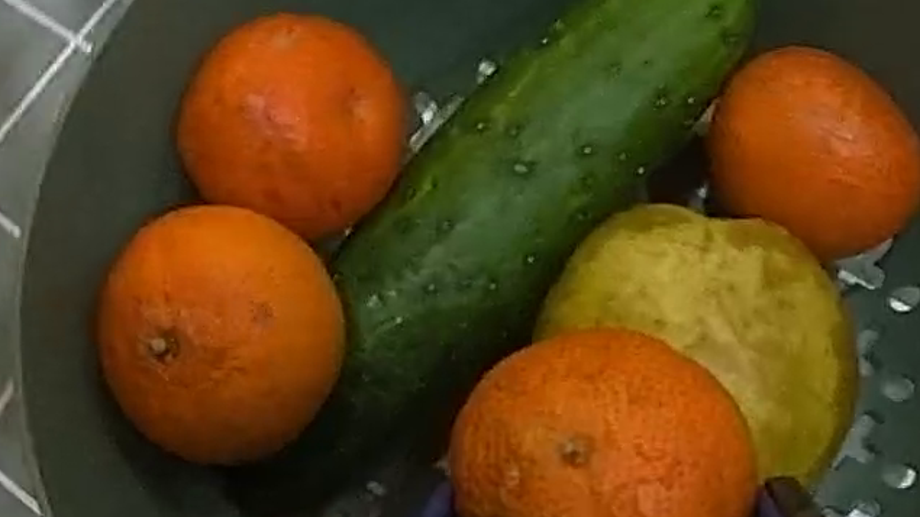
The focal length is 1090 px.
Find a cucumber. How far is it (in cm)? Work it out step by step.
Position in the image: (555, 144)
Opposite edges: (418, 150), (561, 267)
Apparent span = √((561 - 418)² + (267 - 150)²) = 185 px
Physical span ≈ 3.5 cm
Distance = focal length · physical span / apparent span = 1090 · 3.5 / 185 = 20.6 cm
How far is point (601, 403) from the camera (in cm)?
14.2
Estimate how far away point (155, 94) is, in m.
0.189
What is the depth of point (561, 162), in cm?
20.6
